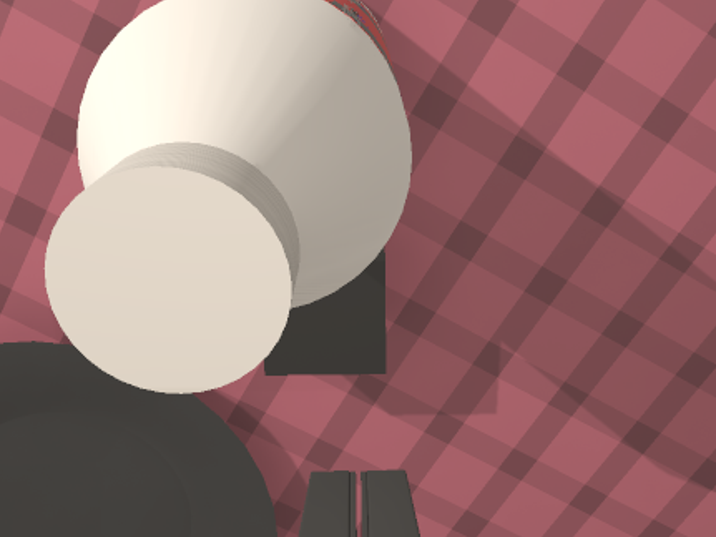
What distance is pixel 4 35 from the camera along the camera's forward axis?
0.937 feet

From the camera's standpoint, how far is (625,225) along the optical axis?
1.022 feet

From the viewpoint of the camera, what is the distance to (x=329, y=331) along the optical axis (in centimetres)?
28.0

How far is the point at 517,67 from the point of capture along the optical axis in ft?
0.95

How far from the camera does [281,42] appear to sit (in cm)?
13.0

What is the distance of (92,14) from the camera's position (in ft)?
0.93

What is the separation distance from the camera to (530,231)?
0.31 m

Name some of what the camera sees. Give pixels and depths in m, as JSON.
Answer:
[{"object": "bottle", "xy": [203, 218], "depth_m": 0.090}, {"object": "plate", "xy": [53, 507], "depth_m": 0.361}, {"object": "block", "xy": [336, 331], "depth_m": 0.280}]
